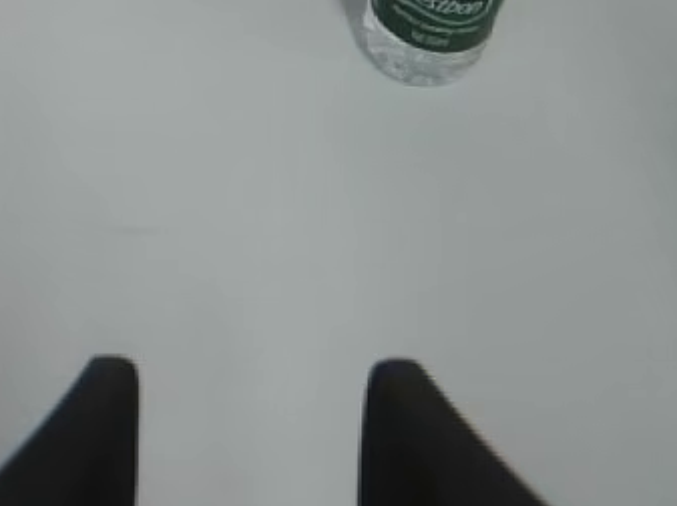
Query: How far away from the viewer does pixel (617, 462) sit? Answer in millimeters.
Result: It's about 378 millimeters away.
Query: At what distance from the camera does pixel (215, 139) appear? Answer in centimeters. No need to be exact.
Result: Estimated at 43 centimeters.
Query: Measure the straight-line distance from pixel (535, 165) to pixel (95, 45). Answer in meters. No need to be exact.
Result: They're about 0.21 meters apart.
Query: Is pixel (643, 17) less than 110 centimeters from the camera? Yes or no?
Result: yes
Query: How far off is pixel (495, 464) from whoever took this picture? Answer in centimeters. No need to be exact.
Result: Estimated at 10 centimeters.
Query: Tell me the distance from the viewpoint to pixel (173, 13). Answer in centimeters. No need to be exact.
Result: Roughly 47 centimeters from the viewpoint.
